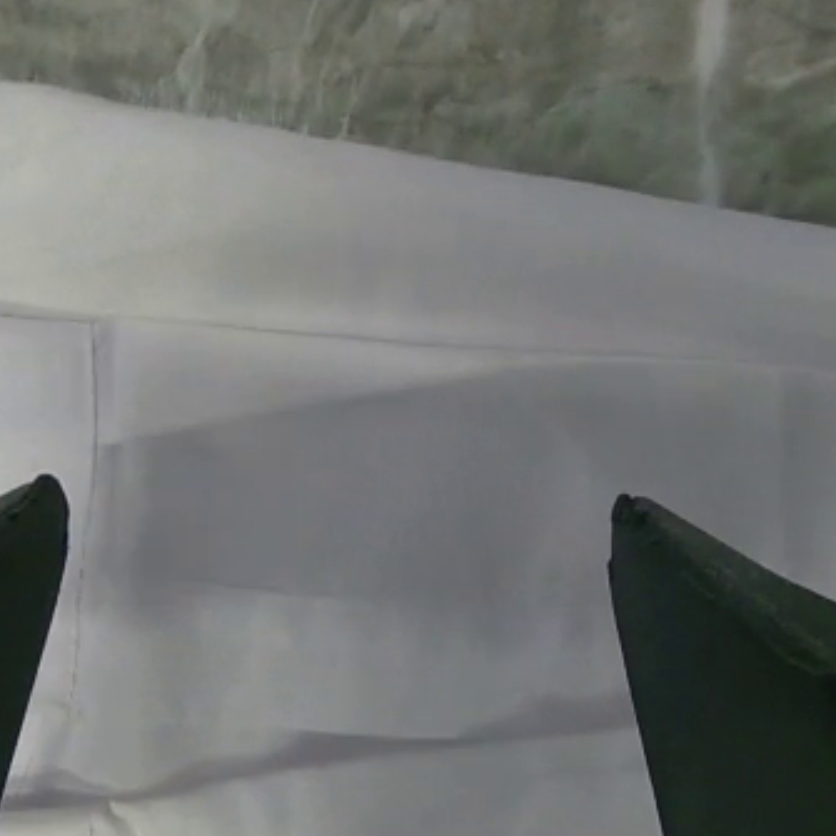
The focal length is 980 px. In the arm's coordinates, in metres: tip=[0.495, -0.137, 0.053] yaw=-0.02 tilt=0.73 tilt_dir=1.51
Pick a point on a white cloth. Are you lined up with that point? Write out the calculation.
White cloth: pixel (340, 395)
Spot straight below the gripper: (337, 462)
Error right in the picture ~ 0.001 m
Error up in the picture ~ 0.013 m
Picture right, in the arm's axes = (cos(yaw), sin(yaw)) = (cos(-0.02), sin(-0.02)) = (1.000, -0.020)
Picture up, in the arm's axes = (-sin(yaw), cos(yaw)) = (0.020, 1.000)
Move = error right * picture right + error up * picture up = 0.001 * (1.000, -0.020) + 0.013 * (0.020, 1.000) = (0.001, 0.013) m
New position = tip + move = (0.495, -0.137) + (0.001, 0.013) = (0.496, -0.124) m
Distance to move = sqrt(0.001**2 + 0.013**2) = 0.013 m
Lined up (within 0.02 m)? 0.013 < 0.02, so yes
